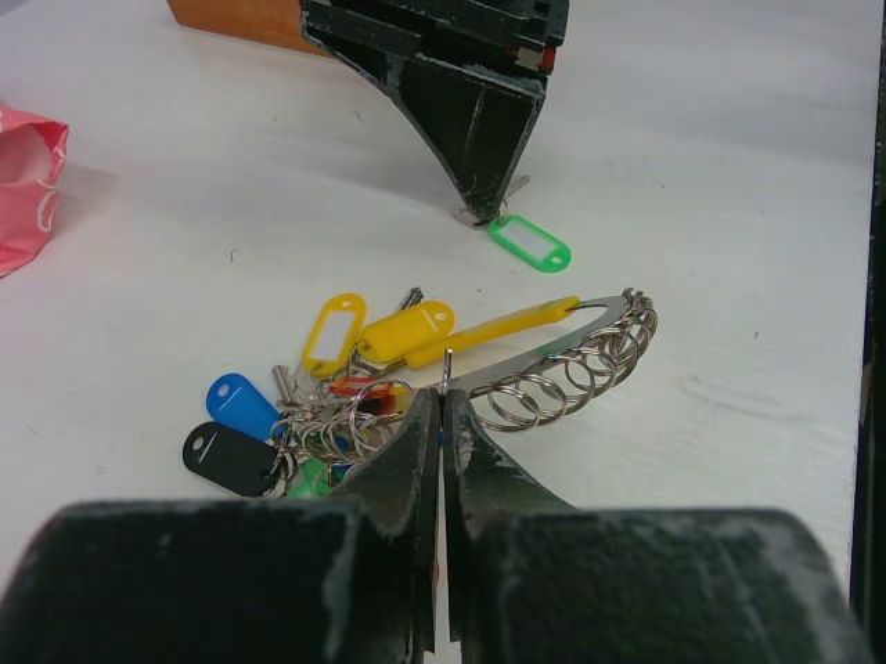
Query: Width of the black tag at 231,459 greater than 4 cm? Yes or no?
Result: no
Query: Tell me if the blue tag at 238,407 would slide into a 0.85 cm opening without touching the sides. Yes or no?
Result: no
Query: Which is the more distant of the black tag at 231,459 and the yellow tag at 337,328?
Result: yellow tag
